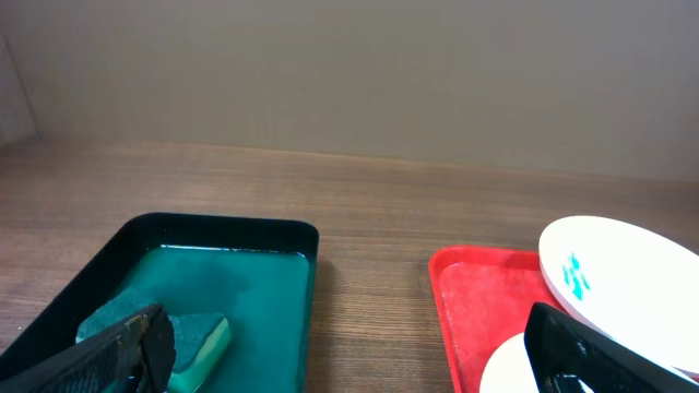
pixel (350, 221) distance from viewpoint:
0.443 meters
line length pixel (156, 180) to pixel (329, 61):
0.307 meters
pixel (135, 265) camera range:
0.338 meters
